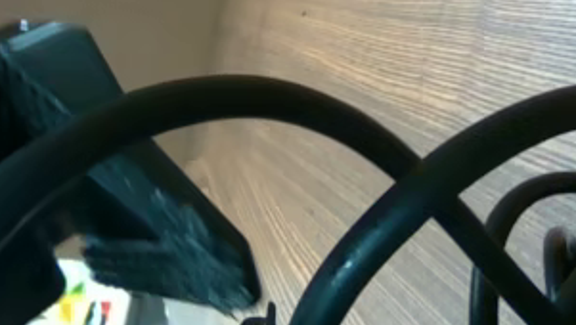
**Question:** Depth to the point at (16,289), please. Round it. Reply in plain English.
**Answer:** The camera is 15 cm from the point at (16,289).

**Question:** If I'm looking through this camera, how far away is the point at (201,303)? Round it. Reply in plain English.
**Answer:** Close to 12 cm.

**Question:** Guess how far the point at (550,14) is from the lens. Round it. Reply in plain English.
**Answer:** Around 25 cm.

